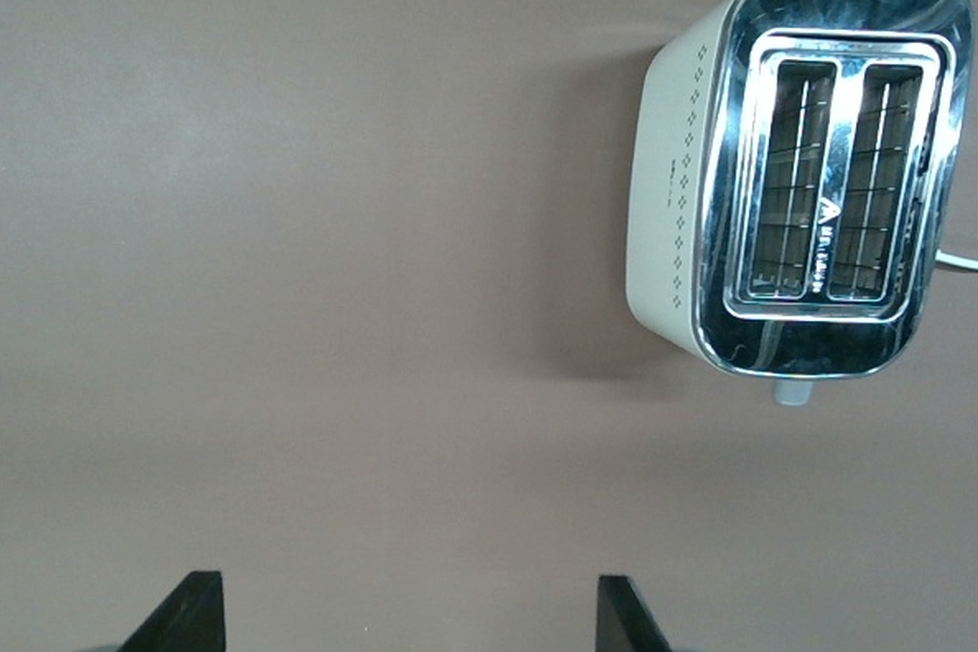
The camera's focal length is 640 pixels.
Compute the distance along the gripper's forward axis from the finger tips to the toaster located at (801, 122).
250 mm more.

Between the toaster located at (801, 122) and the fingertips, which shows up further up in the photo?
The toaster located at (801, 122) is further up in the photo.

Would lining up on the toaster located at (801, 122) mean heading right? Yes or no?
yes

